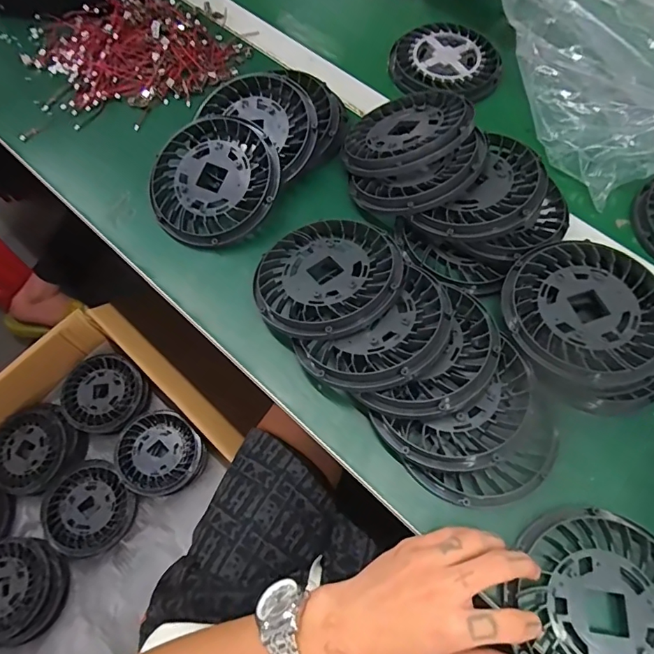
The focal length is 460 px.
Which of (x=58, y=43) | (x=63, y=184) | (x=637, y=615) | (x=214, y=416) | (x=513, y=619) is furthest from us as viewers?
(x=214, y=416)

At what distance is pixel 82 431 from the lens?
81.9cm

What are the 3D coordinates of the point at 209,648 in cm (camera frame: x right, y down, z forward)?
(-8.5, 23.4, 33.8)

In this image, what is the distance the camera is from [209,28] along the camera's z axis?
1.988 feet

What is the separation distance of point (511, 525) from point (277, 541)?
9.32 inches

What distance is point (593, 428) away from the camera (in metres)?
0.377

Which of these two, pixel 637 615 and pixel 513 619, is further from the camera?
pixel 637 615

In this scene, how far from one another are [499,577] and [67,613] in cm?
74.3

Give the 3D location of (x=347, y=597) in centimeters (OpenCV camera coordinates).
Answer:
(1.5, 19.1, 32.7)

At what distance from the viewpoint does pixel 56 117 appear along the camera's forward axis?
1.815 ft

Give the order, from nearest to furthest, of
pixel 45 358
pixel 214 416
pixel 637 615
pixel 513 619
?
pixel 513 619 < pixel 637 615 < pixel 45 358 < pixel 214 416

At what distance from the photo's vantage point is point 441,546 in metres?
0.322

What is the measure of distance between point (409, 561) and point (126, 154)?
49.5cm

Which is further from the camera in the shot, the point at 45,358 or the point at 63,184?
the point at 45,358

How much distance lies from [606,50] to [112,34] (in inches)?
23.02

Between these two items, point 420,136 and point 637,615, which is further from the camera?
point 420,136

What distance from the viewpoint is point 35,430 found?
80.3cm

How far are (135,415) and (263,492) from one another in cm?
41.9

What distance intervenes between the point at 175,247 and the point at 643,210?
0.473 meters

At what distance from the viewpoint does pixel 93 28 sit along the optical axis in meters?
0.585

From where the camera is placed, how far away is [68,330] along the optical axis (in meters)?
0.797

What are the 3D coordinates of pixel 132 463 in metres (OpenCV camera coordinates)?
(-0.321, 0.225, 0.764)

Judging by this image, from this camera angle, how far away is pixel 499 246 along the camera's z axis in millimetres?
425
